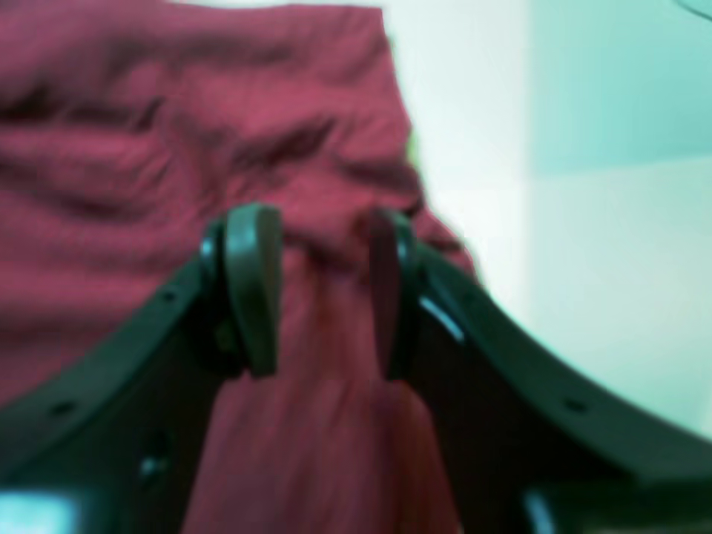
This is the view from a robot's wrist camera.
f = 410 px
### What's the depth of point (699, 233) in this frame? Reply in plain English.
The distance between the lens and point (699, 233) is 24.2 cm.

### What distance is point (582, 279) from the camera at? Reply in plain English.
Seen from the camera, point (582, 279) lies at a depth of 21.6 cm.

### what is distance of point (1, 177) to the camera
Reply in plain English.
Looking through the camera, point (1, 177) is about 17.0 cm away.

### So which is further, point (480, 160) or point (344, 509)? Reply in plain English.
Between point (480, 160) and point (344, 509), the more distant from the lens is point (480, 160).

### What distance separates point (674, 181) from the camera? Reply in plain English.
Judging by eye, point (674, 181) is 25.2 cm from the camera.

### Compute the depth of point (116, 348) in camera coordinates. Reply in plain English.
Point (116, 348) has a depth from the camera of 6.5 cm.

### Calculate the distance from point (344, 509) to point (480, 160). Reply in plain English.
The distance separating point (344, 509) and point (480, 160) is roughly 18.3 cm.

